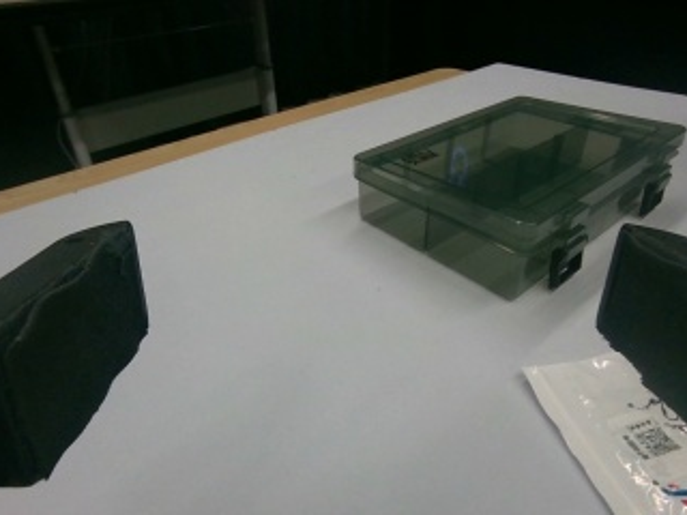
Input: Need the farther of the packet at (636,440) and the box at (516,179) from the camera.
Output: the box
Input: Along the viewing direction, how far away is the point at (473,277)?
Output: ~0.271 m
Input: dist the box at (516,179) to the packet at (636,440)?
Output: ~0.197 m
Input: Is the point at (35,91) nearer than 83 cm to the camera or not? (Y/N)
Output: N
